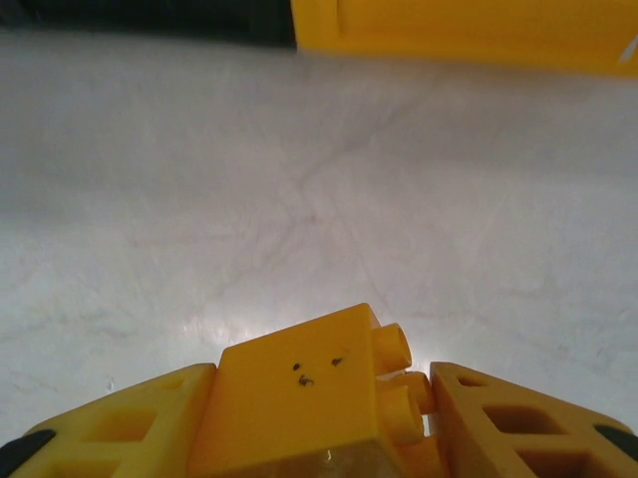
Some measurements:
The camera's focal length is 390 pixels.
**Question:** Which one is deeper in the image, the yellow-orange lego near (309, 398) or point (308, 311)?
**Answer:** It would be point (308, 311).

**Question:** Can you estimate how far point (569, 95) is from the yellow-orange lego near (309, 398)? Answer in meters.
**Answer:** 0.155 meters

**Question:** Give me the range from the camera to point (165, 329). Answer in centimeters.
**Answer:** 21.2 centimeters.

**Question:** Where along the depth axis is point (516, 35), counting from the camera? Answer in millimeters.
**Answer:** Estimated at 120 millimeters.

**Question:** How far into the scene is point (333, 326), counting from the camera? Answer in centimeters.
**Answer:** Approximately 8.5 centimeters.

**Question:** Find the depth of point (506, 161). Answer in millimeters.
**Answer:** The depth is 161 millimeters.

